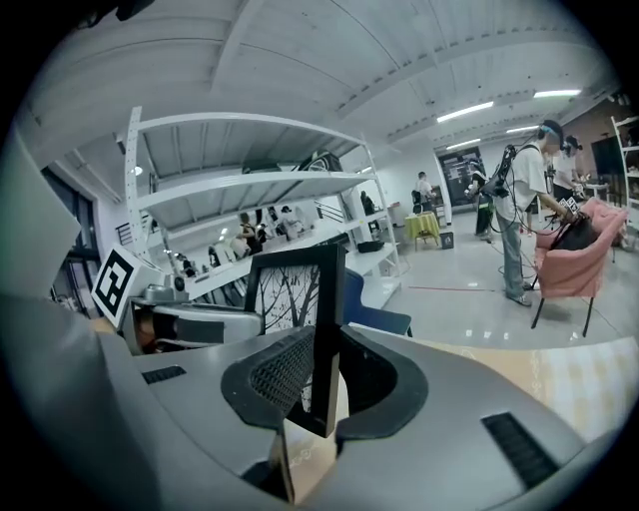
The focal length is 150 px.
Pixel (423, 269) — depth? A rough figure will do.
Answer: 2.2 m.
Is pixel (422, 236) more remote from the camera than pixel (329, 308)?
Answer: Yep.
how far away is pixel (423, 269) from pixel (290, 197)
A rough figure will do.
Answer: 2.2 m.
